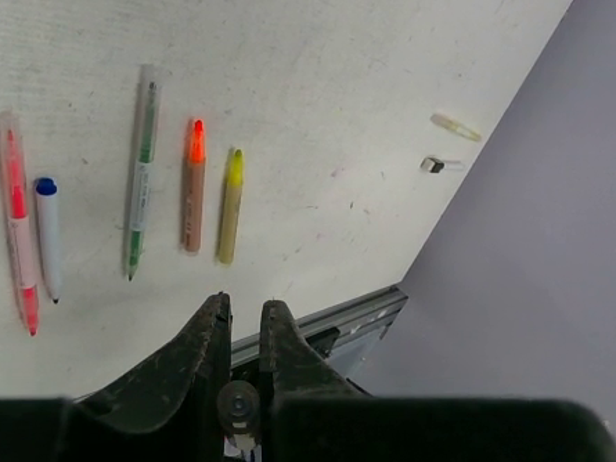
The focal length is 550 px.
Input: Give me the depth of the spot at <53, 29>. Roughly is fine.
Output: 9 in, roughly.
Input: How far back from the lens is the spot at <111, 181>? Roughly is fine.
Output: The depth is 12 in.
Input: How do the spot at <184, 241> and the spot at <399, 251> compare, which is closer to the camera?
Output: Going with the spot at <184, 241>.
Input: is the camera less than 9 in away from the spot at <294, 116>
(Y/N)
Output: N
